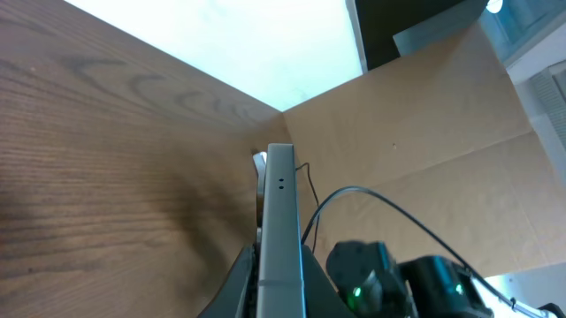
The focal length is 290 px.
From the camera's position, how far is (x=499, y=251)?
0.897 metres

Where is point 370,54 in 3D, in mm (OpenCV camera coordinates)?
(305, -378, 1030)

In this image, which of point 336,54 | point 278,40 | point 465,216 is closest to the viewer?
point 278,40

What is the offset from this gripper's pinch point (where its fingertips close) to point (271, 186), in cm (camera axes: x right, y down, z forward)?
(-0.4, -2.5, 0.0)

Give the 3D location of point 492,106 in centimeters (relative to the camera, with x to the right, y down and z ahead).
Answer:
(66.6, -17.1, 91.6)

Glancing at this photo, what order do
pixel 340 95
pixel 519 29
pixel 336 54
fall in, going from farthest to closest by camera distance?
pixel 519 29 > pixel 340 95 > pixel 336 54

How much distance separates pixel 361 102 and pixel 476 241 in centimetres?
60.5

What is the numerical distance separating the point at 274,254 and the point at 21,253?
28.5 cm

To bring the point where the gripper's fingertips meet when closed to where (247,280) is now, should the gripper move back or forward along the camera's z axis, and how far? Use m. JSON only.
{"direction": "back", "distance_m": 0.025}

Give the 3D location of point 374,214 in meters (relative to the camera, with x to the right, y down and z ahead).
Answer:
(0.325, 0.200, 1.046)

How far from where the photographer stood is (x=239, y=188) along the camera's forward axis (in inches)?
25.21

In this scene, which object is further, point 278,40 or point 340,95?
point 340,95

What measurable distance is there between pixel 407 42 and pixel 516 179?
577mm

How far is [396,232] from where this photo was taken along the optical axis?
101.0 cm

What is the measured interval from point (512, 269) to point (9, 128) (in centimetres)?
120.4

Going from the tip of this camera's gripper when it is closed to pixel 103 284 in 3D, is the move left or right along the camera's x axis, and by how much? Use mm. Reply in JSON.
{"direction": "left", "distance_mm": 189}

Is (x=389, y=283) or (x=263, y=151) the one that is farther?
(x=263, y=151)

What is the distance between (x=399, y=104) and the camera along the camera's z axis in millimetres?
1025

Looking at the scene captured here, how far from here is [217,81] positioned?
74.4 centimetres

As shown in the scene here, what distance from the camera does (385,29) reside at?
968mm

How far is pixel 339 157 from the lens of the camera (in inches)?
43.42

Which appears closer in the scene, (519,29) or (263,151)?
(263,151)

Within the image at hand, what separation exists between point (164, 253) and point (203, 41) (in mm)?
410

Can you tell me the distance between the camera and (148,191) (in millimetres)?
395

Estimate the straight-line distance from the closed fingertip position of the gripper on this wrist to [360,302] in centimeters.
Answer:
22.2

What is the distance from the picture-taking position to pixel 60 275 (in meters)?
0.264

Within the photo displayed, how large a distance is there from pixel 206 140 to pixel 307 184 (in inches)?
24.03
